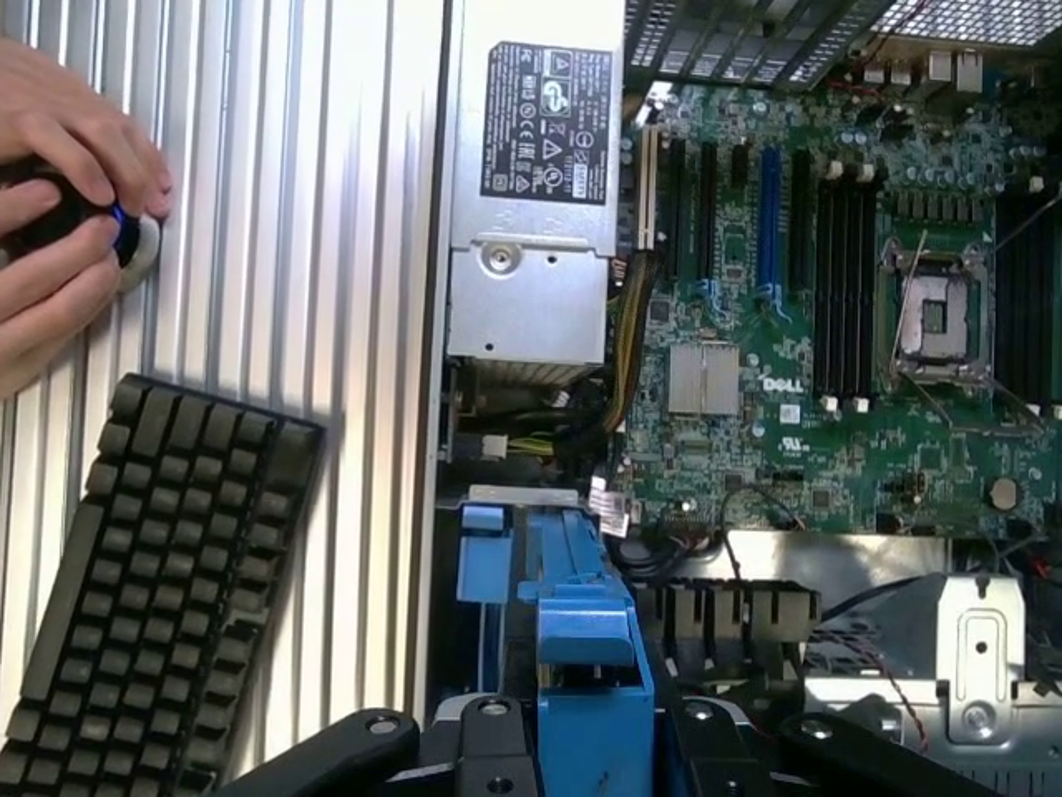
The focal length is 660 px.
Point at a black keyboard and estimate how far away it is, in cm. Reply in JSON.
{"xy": [201, 480], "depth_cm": 37.4}
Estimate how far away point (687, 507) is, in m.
0.399
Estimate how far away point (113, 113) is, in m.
0.381
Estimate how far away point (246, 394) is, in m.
0.414
